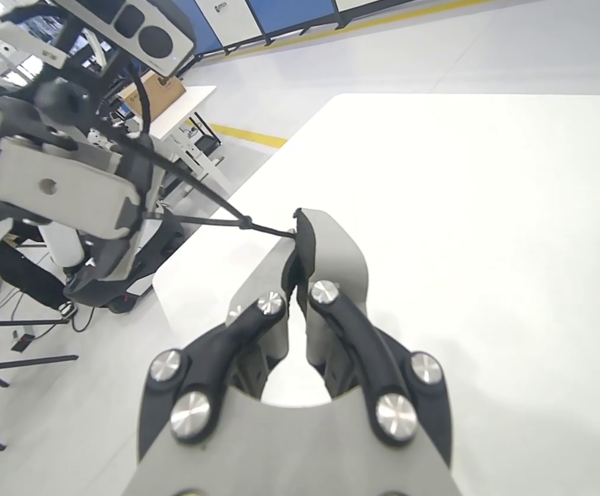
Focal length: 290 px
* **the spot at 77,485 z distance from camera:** 121cm
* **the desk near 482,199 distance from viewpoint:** 31cm
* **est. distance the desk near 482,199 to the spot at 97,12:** 37cm
